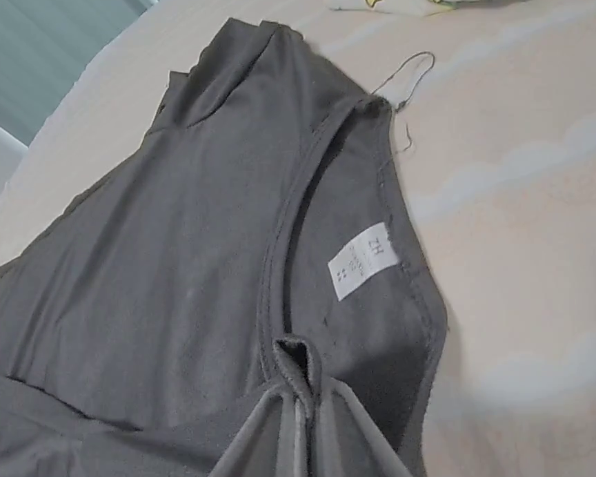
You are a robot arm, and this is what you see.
<question>Is the point at 276,99 nearer to the camera than the point at 232,382, or the other way round? Reply in plain English.</question>
<answer>I'd say the point at 232,382.</answer>
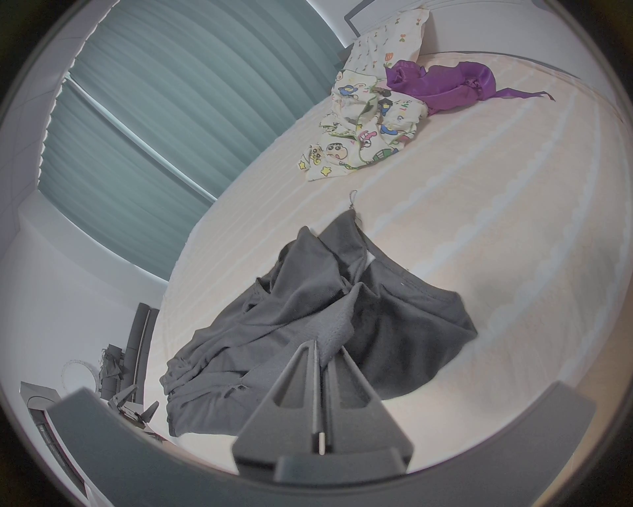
<question>Is the point at 334,164 nearer to the camera than the point at 187,246, or the other way round? Reply in plain English.</question>
<answer>I'd say the point at 334,164.</answer>
